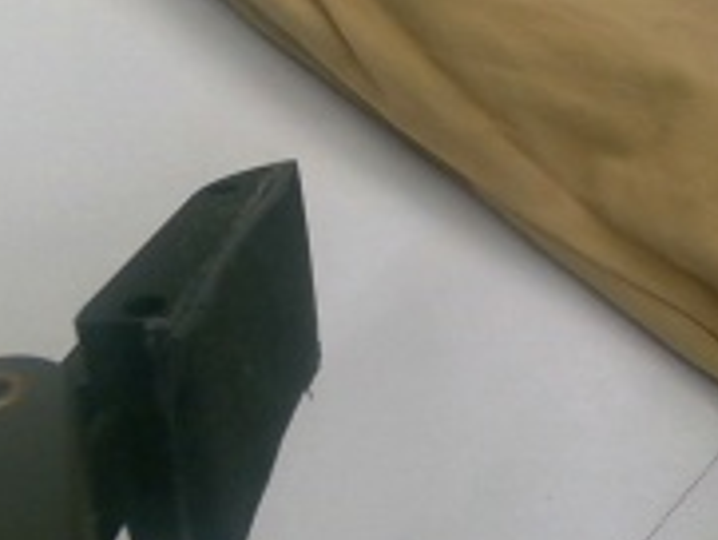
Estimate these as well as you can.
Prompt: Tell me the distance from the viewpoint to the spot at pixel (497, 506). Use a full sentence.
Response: Along the camera's viewing axis, the spot at pixel (497, 506) is 181 millimeters out.

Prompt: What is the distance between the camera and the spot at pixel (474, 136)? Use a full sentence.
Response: The picture puts the spot at pixel (474, 136) at a depth of 234 millimeters.

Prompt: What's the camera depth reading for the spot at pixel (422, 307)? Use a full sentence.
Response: The range from the camera to the spot at pixel (422, 307) is 209 millimeters.

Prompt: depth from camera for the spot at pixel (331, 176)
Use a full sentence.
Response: The camera's distance to the spot at pixel (331, 176) comes out to 232 millimeters.

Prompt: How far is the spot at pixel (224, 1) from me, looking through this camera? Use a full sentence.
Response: From the look of it, the spot at pixel (224, 1) is 268 millimeters from the camera.

